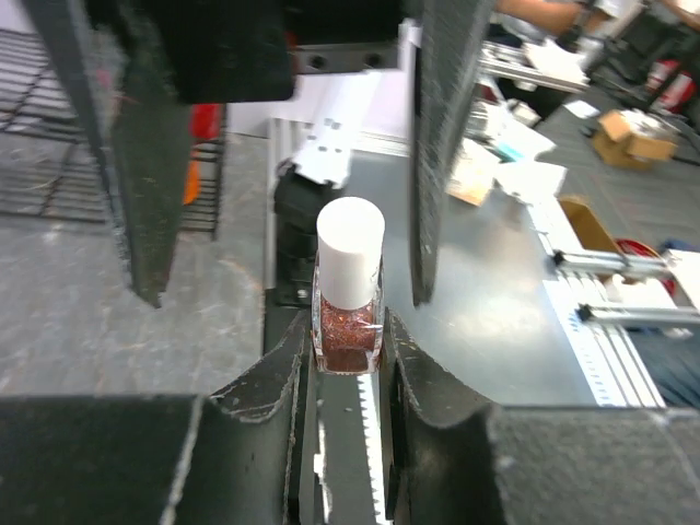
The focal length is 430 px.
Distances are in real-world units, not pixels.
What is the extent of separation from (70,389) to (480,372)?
1.599 feet

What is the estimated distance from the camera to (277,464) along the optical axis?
0.248ft

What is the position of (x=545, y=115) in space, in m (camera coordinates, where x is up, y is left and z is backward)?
(0.558, -0.711, -1.601)

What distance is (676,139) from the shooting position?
288.1 cm

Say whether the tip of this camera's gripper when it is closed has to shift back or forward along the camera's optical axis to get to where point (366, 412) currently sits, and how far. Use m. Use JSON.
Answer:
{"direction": "forward", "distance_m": 0.356}

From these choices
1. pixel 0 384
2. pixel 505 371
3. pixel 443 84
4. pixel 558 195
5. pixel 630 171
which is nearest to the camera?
pixel 443 84

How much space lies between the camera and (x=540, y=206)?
0.873 meters

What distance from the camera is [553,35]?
50.77 inches

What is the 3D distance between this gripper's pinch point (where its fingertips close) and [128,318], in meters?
0.437

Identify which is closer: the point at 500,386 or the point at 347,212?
the point at 347,212

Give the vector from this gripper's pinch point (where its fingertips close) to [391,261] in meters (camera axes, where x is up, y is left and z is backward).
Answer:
(0.022, -0.055, -0.514)

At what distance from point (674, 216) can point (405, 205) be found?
108.65 inches

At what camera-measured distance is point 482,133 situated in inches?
36.89

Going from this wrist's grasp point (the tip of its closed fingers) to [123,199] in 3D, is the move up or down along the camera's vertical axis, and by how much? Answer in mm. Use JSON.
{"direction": "up", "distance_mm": 35}

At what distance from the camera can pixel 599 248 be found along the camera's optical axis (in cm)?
143.5

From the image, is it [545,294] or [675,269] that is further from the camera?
[675,269]

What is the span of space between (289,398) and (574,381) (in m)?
0.648

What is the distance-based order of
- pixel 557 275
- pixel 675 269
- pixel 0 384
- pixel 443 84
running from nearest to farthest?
pixel 443 84, pixel 0 384, pixel 557 275, pixel 675 269

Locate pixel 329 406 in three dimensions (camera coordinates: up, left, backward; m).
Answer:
(-0.166, 0.031, -0.498)

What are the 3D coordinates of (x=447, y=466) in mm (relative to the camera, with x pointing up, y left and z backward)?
(-29, -13, -60)

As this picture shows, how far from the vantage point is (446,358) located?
0.584 m

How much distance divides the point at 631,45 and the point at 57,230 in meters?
4.794

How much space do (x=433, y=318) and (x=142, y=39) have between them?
1.797ft

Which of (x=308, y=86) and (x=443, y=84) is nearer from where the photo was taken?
(x=443, y=84)

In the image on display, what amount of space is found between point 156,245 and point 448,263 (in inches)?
24.03

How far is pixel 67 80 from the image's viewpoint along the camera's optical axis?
0.332 feet

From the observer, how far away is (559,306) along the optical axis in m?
0.709
